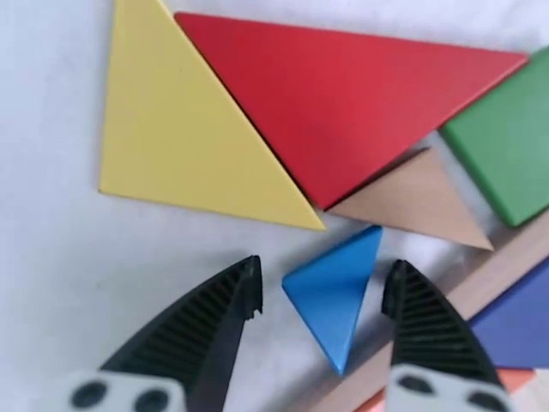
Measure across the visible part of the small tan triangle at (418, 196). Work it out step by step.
True span ≈ 2.3 cm
Endpoints: (410, 231), (429, 149)
Span in the image = √((429 − 410)² + (231 − 149)²) = 84 px
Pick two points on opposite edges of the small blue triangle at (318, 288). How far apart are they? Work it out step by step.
True span ≈ 2.4 cm
Endpoints: (282, 279), (362, 301)
Span in the image = √((362 − 282)² + (301 − 279)²) = 83 px
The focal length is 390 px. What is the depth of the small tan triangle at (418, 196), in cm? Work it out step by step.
Distance from the camera = focal length × true span / span in the image = 390 × 2.3 / 84 = 10.7 cm
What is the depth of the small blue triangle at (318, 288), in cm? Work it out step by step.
Distance from the camera = focal length × true span / span in the image = 390 × 2.4 / 83 = 11.3 cm
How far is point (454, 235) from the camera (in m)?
0.107
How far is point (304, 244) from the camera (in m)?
0.117
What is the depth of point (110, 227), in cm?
12.1
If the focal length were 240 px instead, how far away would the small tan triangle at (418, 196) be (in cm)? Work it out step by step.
Distance from the camera = focal length × true span / span in the image = 240 × 2.3 / 84 = 6.6 cm
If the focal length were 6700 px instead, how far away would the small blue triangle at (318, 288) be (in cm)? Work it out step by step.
Distance from the camera = focal length × true span / span in the image = 6700 × 2.4 / 83 = 193.7 cm
